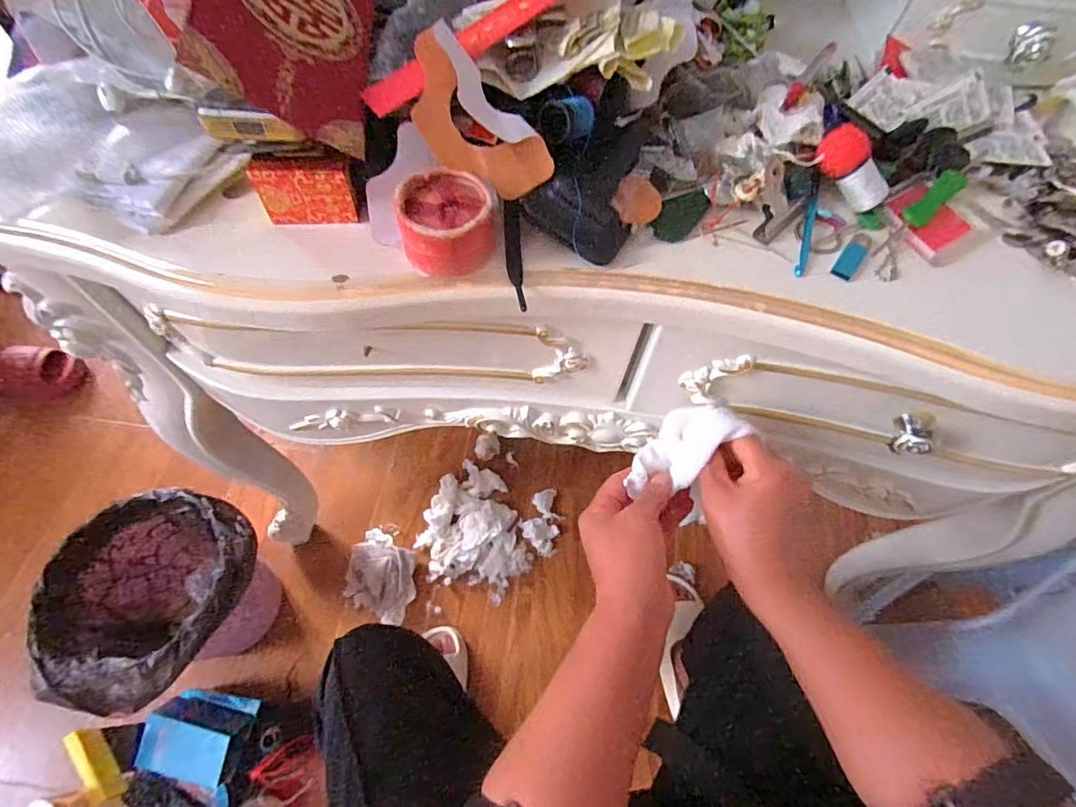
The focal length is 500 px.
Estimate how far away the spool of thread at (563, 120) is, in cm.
29.6
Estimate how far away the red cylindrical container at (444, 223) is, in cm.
28.9
